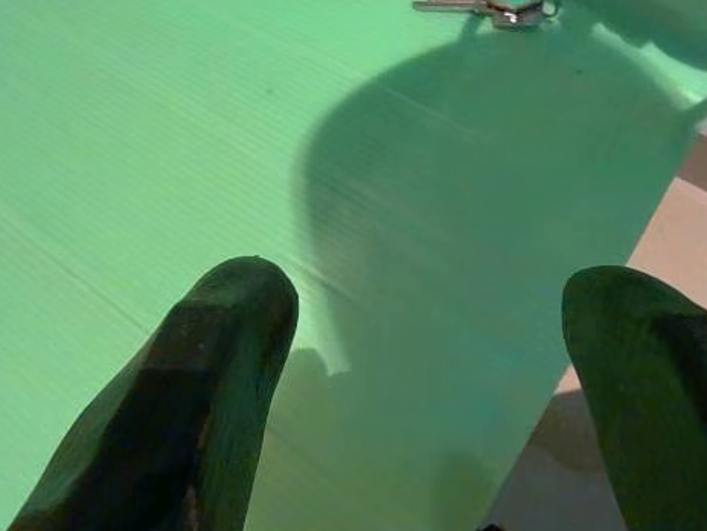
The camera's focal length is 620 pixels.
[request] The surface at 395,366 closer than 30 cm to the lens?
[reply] yes
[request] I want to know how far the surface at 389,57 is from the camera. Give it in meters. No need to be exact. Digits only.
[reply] 0.24
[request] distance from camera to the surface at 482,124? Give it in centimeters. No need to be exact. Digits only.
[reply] 22
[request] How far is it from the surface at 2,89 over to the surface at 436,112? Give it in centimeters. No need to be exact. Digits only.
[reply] 18
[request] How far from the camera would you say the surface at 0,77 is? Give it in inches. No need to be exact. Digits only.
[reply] 10
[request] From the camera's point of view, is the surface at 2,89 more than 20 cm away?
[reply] yes
